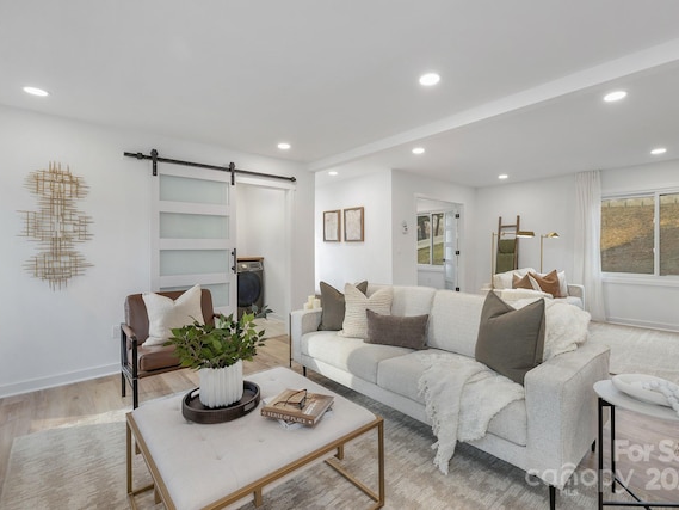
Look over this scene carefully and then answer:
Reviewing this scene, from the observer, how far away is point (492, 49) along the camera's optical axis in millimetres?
2081

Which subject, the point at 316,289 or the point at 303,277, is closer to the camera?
the point at 303,277

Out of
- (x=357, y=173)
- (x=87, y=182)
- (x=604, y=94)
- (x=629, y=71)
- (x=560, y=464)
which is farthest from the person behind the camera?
(x=357, y=173)

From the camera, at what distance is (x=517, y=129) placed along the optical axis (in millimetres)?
3507

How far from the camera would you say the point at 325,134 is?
12.1ft

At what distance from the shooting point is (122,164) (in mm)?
3538

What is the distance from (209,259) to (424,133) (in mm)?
2781

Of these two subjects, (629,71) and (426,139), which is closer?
(629,71)

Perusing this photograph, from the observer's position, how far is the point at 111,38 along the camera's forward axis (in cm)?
206

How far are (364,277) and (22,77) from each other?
14.8 ft

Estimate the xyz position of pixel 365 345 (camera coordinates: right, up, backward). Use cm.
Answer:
(21, -70, -261)

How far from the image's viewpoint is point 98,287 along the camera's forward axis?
342 cm

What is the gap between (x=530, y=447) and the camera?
5.12 feet

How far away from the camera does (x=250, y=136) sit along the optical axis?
149 inches

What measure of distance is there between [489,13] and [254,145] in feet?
9.62

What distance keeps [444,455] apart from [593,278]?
5.08 metres

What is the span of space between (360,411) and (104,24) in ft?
8.11

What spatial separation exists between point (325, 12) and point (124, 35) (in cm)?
119

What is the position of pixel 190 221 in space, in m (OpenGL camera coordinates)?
(-1.68, 0.38, -3.95)

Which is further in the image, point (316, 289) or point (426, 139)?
point (316, 289)

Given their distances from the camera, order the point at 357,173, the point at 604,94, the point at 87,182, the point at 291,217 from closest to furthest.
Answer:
the point at 604,94 → the point at 87,182 → the point at 291,217 → the point at 357,173

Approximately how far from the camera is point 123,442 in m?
2.24

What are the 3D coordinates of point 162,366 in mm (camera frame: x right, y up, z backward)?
(-1295, -818, -2574)
